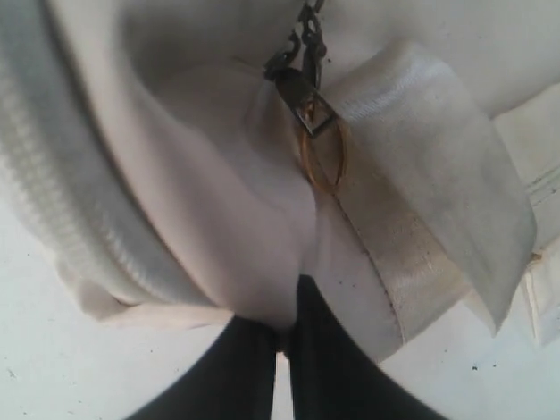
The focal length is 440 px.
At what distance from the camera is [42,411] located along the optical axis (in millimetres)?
201

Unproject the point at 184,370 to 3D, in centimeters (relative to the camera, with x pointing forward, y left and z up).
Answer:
(21.8, 4.6, -7.8)

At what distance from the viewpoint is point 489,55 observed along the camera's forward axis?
21.4 cm

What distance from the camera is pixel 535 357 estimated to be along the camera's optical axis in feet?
0.932

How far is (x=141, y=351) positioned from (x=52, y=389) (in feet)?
0.131

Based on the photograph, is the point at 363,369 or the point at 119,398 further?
the point at 119,398

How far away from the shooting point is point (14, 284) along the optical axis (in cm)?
19.6

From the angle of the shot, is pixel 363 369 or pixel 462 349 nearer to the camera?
pixel 363 369

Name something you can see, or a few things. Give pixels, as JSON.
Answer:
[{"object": "webbing strap", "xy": [421, 175]}]

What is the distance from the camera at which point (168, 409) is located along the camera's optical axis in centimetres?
6.3

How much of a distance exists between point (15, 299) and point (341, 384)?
17.8 cm

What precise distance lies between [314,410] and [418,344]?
21.3 cm

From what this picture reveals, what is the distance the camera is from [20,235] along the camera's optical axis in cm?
19.7

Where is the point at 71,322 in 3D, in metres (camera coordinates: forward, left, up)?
(0.203, 0.095, -0.051)

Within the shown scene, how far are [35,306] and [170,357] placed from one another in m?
0.065

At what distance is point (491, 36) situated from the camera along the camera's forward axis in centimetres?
21.2

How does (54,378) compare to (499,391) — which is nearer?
(54,378)

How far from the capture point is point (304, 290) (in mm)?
106
